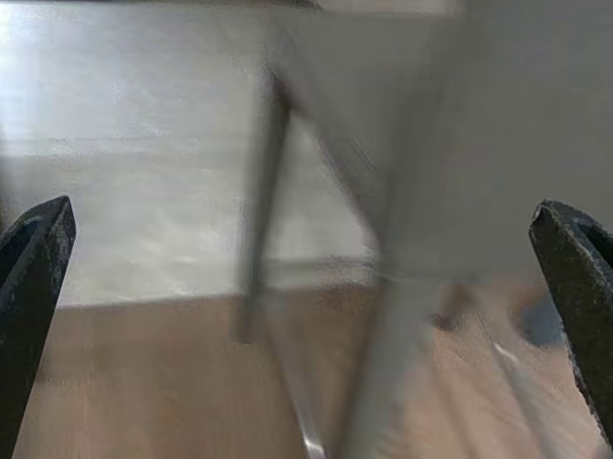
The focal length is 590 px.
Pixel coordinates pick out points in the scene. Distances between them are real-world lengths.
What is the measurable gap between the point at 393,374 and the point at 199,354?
0.580 meters

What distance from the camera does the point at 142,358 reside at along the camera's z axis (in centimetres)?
93.6

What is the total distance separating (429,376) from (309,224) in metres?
0.432

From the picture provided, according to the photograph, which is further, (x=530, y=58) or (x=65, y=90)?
(x=65, y=90)

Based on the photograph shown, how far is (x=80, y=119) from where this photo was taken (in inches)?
59.12

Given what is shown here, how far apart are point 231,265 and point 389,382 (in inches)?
28.59

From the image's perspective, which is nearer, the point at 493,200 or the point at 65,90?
the point at 493,200

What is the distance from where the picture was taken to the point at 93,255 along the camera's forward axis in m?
1.108

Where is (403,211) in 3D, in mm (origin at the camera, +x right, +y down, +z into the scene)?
(57, -10, 350)

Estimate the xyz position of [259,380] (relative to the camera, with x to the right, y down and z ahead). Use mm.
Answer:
(-75, 246, 940)

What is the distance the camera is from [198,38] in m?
2.040

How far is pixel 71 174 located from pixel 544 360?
1048mm

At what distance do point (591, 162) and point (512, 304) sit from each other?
86.0 cm

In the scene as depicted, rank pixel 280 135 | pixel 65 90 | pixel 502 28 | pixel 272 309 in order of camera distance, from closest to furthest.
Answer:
pixel 502 28 → pixel 280 135 → pixel 272 309 → pixel 65 90

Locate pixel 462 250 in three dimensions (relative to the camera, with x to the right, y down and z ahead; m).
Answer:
(0.098, 0.014, 0.379)

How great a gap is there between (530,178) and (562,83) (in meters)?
0.060

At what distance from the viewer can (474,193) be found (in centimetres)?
35.0

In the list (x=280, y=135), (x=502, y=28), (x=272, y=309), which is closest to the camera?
(x=502, y=28)

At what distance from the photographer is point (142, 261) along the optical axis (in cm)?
111.4

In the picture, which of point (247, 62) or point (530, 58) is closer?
point (530, 58)

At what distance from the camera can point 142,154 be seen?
1.412m

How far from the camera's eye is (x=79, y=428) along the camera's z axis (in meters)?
0.822

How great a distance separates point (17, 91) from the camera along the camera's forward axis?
158.5 centimetres
